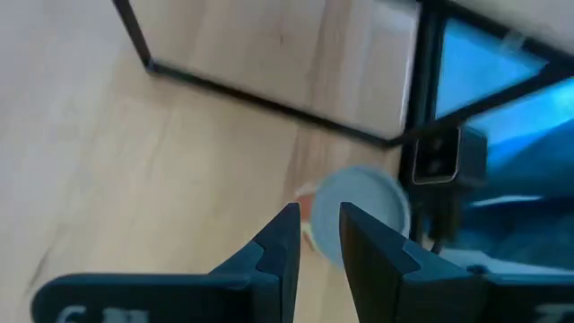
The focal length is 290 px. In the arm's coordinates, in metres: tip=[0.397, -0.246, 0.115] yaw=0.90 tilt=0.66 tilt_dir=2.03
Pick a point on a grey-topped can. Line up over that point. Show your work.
Grey-topped can: pixel (369, 199)
Going straight down, the gripper lands at: (256, 226)
Offset right in the picture ≈ 0.059 m
Offset up in the picture ≈ 0.015 m
Picture right, in the arm's axes = (cos(yaw), sin(yaw)) = (cos(0.90), sin(0.90)) = (0.622, 0.783)
Picture up, in the arm's axes = (-sin(yaw), cos(yaw)) = (-0.783, 0.622)
Move = offset right × picture right + offset up × picture up = 0.059 × (0.622, 0.783) + 0.015 × (-0.783, 0.622) = (0.025, 0.056) m
Goal = tip + move = (0.397, -0.246) + (0.025, 0.056) = (0.422, -0.190) m
Length of the move = √(0.025² + 0.056²) = 0.061 m
Lined up before moving (within 0.02 m)? 0.061 ≥ 0.02, so no
